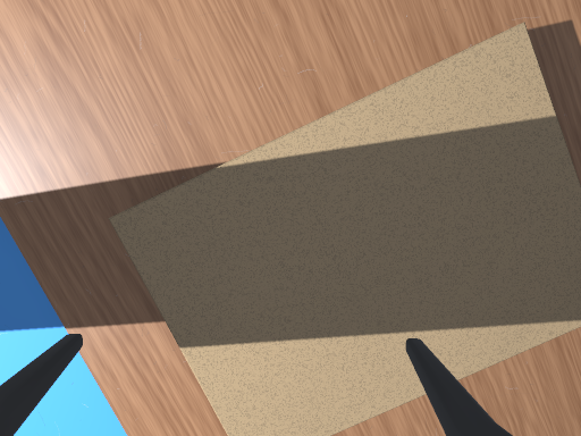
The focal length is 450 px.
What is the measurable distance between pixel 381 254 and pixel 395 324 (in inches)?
1.52

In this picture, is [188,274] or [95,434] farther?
[95,434]

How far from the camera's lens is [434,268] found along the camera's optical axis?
0.23 meters

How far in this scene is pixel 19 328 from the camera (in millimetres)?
273

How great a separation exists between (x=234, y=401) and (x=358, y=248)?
0.11 metres

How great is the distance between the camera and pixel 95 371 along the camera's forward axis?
0.28 m

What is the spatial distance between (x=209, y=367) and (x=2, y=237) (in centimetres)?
14.4

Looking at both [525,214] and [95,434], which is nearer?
[525,214]

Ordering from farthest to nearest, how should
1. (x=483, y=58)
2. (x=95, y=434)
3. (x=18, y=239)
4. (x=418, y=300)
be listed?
(x=95, y=434) → (x=18, y=239) → (x=418, y=300) → (x=483, y=58)

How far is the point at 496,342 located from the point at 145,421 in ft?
0.70

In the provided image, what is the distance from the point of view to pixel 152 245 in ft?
0.74

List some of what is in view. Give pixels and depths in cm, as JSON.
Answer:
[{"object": "box", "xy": [371, 246], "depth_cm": 23.0}]

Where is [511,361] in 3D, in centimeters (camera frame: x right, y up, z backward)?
(13.9, -9.0, -28.4)

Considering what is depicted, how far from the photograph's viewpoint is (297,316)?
0.23 m

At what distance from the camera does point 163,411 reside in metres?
0.28

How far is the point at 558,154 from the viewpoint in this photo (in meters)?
0.23

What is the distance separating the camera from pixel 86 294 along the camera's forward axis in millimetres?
268

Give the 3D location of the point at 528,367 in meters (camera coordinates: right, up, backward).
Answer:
(0.150, -0.094, -0.285)
